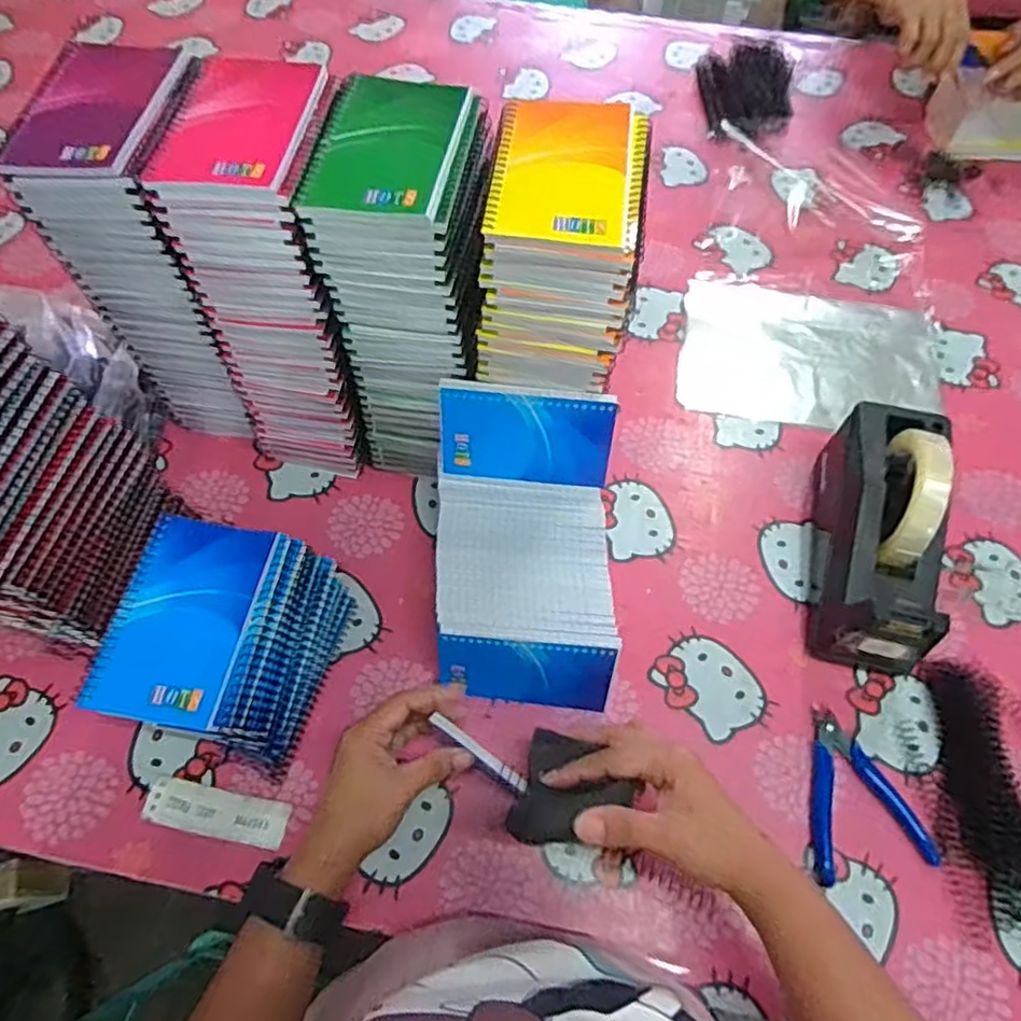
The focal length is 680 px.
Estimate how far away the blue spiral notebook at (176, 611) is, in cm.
43.2
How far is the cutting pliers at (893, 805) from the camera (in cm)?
50.5
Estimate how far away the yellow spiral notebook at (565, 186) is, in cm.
41.9
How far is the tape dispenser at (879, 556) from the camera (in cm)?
54.5
